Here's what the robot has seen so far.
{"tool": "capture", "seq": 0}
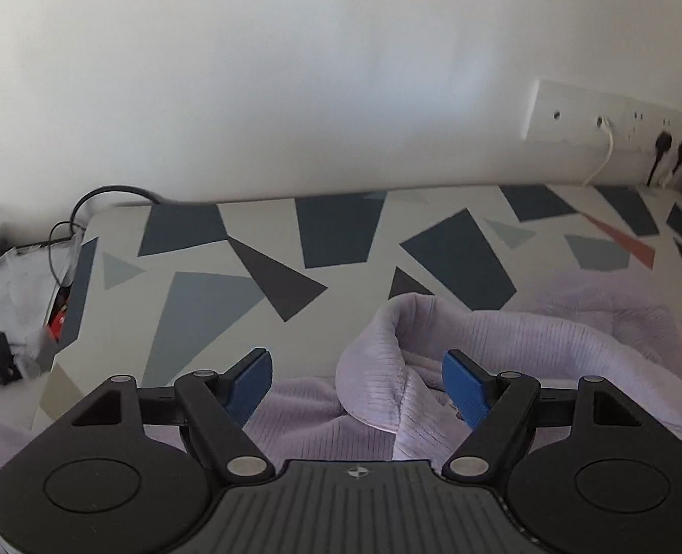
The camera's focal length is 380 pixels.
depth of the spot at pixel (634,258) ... 36.6 centimetres
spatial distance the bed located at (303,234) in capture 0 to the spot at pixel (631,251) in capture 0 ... 40.0 centimetres
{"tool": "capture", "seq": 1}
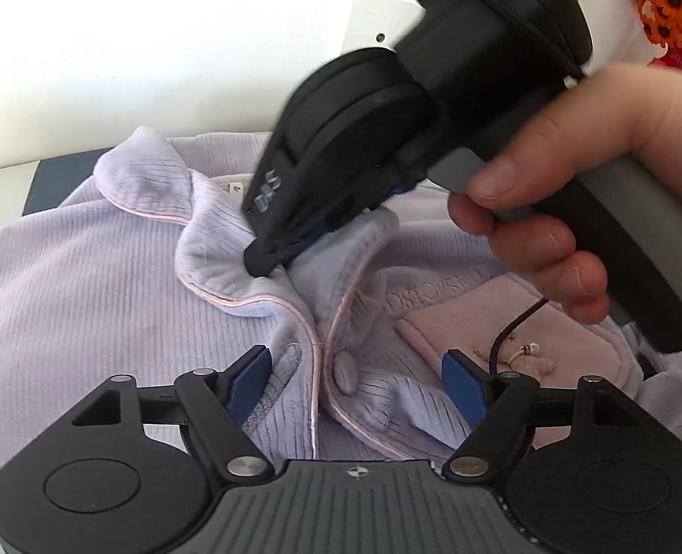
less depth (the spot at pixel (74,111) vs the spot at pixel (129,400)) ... the spot at pixel (129,400)
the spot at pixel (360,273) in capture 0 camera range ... 35.0 centimetres
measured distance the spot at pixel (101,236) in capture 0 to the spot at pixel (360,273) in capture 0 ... 30.6 centimetres
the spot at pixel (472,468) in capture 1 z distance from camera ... 6.0 centimetres
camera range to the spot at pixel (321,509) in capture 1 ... 5.3 centimetres
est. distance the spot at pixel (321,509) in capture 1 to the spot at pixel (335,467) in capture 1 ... 1.1 centimetres
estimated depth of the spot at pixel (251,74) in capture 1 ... 33.9 centimetres
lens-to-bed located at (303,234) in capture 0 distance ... 38.4 centimetres
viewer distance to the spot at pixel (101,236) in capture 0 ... 38.4 centimetres
